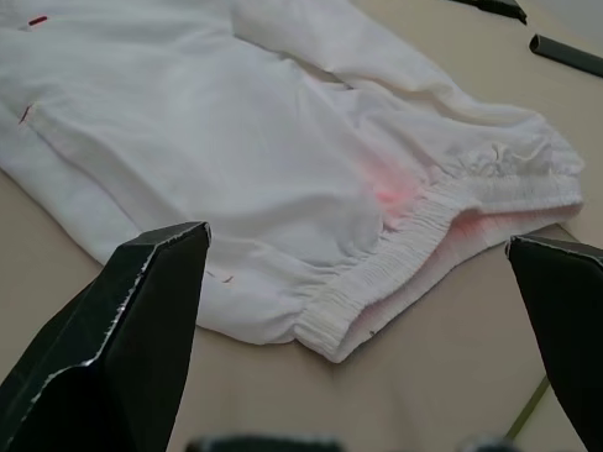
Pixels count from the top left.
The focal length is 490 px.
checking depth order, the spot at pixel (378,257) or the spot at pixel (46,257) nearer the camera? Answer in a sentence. The spot at pixel (46,257) is closer.
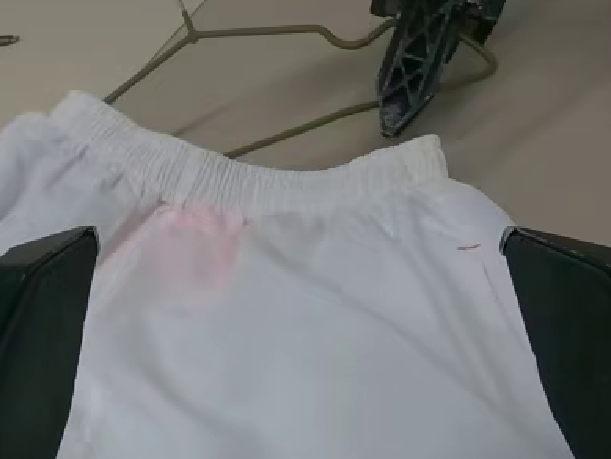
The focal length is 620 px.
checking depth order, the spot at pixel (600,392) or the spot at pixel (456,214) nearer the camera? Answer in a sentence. The spot at pixel (600,392) is closer.
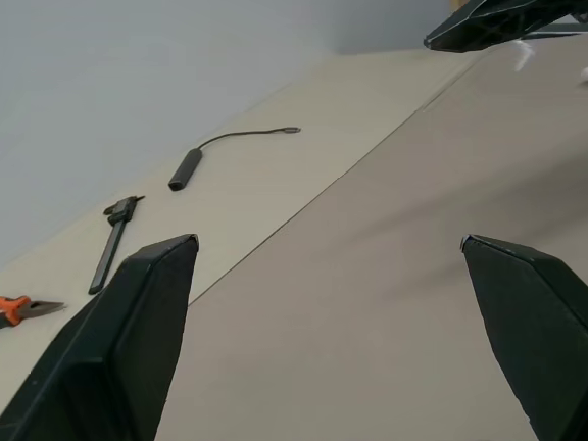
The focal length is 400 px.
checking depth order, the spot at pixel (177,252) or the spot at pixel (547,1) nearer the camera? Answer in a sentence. The spot at pixel (177,252) is closer.
